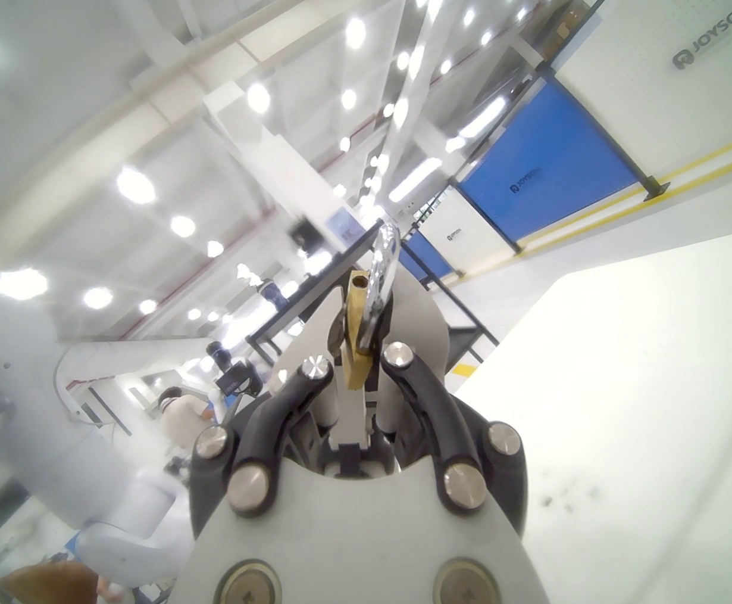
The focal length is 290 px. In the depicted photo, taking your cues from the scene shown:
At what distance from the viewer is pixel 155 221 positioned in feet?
12.49

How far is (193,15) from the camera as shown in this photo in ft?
8.07

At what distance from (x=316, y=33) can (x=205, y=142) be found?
184.8 centimetres

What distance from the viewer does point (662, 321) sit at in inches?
13.03

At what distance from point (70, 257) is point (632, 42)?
5473 millimetres

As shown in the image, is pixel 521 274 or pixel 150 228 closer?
pixel 521 274

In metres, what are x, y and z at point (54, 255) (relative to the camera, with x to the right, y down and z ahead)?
(-3.648, -0.532, 3.100)

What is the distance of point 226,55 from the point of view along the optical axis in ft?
9.10

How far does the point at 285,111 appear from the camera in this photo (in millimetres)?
3817

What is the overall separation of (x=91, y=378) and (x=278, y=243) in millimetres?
3967

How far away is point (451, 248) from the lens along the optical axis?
3762mm

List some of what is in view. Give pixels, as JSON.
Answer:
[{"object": "silver shackle", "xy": [385, 255]}]

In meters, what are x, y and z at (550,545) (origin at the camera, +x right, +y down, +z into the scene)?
(0.165, 0.219, 0.246)

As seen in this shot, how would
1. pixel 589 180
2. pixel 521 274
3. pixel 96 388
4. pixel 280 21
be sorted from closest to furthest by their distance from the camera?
pixel 589 180 < pixel 521 274 < pixel 280 21 < pixel 96 388

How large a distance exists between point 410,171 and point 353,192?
1.44m

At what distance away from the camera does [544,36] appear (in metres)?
5.07

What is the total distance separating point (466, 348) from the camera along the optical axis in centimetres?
127.5

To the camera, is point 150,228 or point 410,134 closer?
point 150,228
